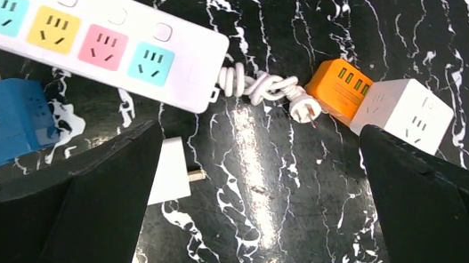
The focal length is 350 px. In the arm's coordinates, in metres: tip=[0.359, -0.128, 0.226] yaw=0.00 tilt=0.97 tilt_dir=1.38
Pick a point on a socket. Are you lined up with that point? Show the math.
Socket: pixel (4, 9)
Spot straight below the gripper: (208, 122)
Offset right in the image ≈ -0.174 m
Offset up in the image ≈ 0.092 m
Image right, in the arm's axes = (cos(yaw), sin(yaw)) = (cos(0.00), sin(0.00)) = (1.000, 0.000)
Image up, in the arm's axes = (-sin(yaw), cos(yaw)) = (0.000, 1.000)
Move = offset right * image right + offset up * image up = -0.174 * (1.000, 0.000) + 0.092 * (0.000, 1.000) = (-0.174, 0.092) m
Goal = tip + move = (0.359, -0.128) + (-0.174, 0.092) = (0.185, -0.036) m
Length of the move = sqrt((-0.174)^2 + 0.092^2) = 0.197 m
Lined up (within 0.02 m)? 0.197 >= 0.02, so no
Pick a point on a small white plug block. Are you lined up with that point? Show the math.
Small white plug block: pixel (401, 107)
Spot straight below the gripper: (208, 122)
Offset right in the image ≈ 0.159 m
Offset up in the image ≈ 0.016 m
Image right, in the arm's axes = (cos(yaw), sin(yaw)) = (cos(0.00), sin(0.00)) = (1.000, 0.000)
Image up, in the arm's axes = (-sin(yaw), cos(yaw)) = (0.000, 1.000)
Move = offset right * image right + offset up * image up = 0.159 * (1.000, 0.000) + 0.016 * (0.000, 1.000) = (0.159, 0.016) m
Goal = tip + move = (0.359, -0.128) + (0.159, 0.016) = (0.518, -0.112) m
Length of the move = sqrt(0.159^2 + 0.016^2) = 0.160 m
Lined up (within 0.02 m)? 0.160 >= 0.02, so no
